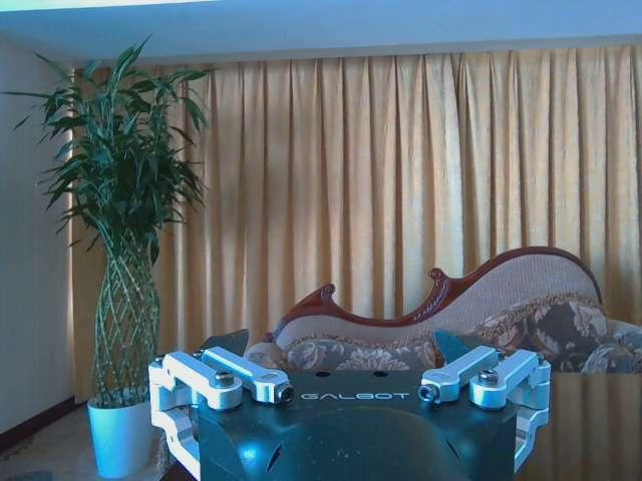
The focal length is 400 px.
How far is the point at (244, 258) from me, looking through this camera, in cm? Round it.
266 centimetres

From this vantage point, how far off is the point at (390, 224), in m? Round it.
2.57 metres

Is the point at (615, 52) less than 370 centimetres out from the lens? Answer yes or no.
yes

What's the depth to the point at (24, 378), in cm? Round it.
231 centimetres

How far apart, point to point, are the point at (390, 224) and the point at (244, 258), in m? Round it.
1.00 metres

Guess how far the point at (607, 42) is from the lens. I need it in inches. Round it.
97 inches

